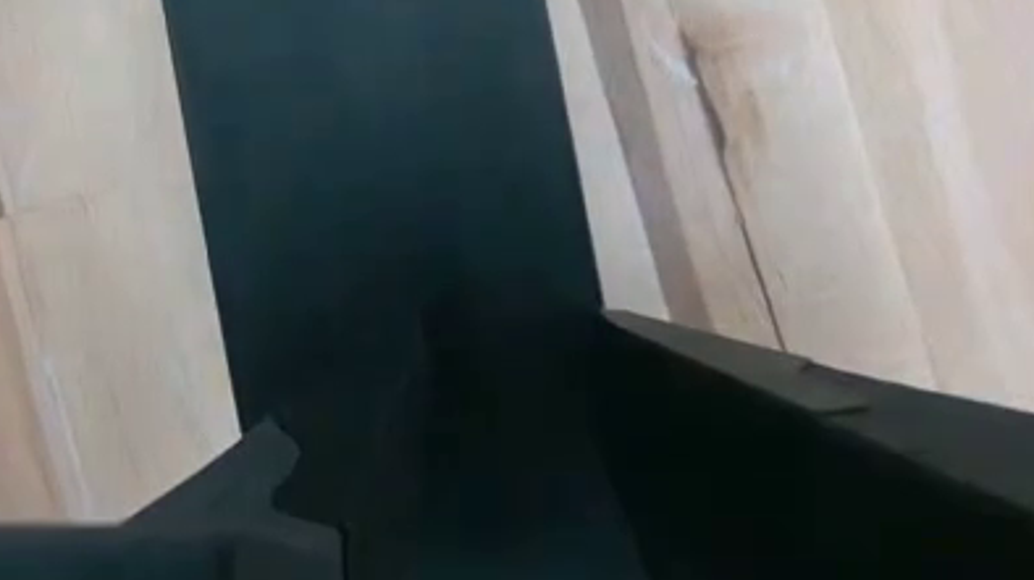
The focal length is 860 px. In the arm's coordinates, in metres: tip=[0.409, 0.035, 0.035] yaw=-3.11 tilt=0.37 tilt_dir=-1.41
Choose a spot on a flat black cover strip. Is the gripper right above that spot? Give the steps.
Flat black cover strip: pixel (366, 114)
Spot straight below the gripper: (500, 343)
Offset right in the image ≈ -0.017 m
Offset up in the image ≈ 0.030 m
Image right, in the arm's axes = (cos(yaw), sin(yaw)) = (cos(-3.11), sin(-3.11)) = (-1.000, -0.032)
Image up, in the arm's axes = (-sin(yaw), cos(yaw)) = (0.032, -1.000)
Move = offset right × image right + offset up × image up = -0.017 × (-1.000, -0.032) + 0.030 × (0.032, -1.000) = (0.018, -0.029) m
Goal = tip + move = (0.409, 0.035) + (0.018, -0.029) = (0.427, 0.006) m
Length of the move = √(0.018² + (-0.029)²) = 0.034 m
Lined up (within 0.02 m)? 0.034 ≥ 0.02, so no
